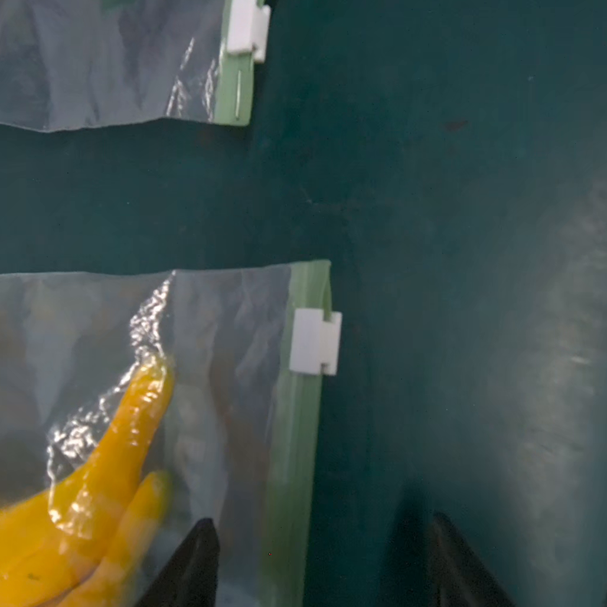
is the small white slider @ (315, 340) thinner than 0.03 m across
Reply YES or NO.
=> YES
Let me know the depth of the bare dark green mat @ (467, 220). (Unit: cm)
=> roughly 11.1 cm
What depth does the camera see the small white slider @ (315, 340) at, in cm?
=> roughly 11.6 cm
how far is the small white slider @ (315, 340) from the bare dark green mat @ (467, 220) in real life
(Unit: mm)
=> roughly 54 mm
